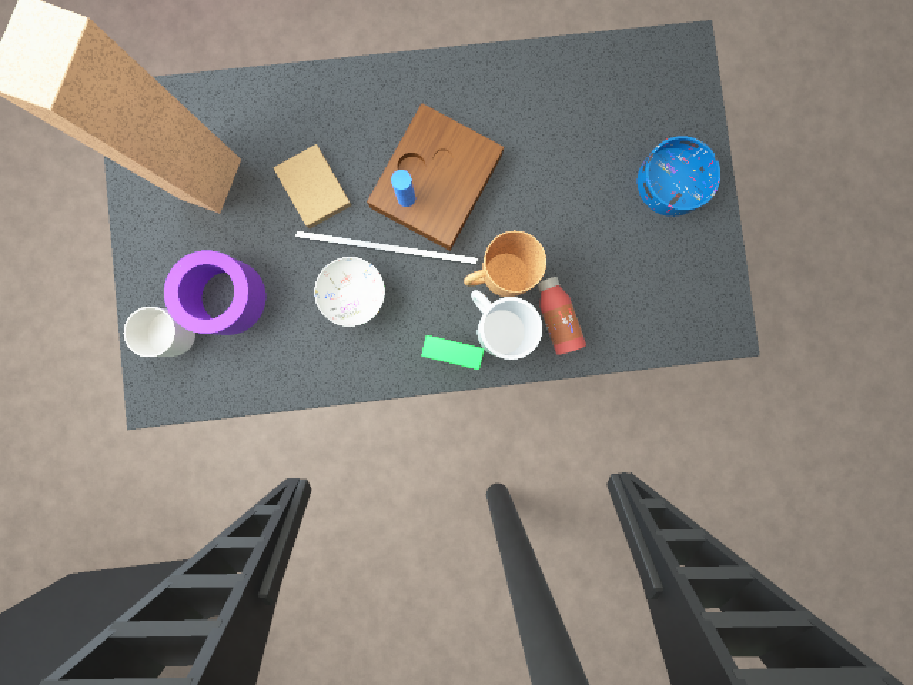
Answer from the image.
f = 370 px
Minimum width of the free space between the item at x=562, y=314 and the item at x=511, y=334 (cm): 2.4
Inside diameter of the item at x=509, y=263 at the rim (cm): 7.7
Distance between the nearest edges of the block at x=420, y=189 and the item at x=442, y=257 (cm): 0.8
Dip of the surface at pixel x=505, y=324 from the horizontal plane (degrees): 0
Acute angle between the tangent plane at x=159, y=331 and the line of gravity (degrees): 90
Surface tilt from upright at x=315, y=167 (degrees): 90
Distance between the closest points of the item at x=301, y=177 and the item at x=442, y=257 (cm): 0.8
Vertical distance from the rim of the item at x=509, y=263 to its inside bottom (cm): 7.8
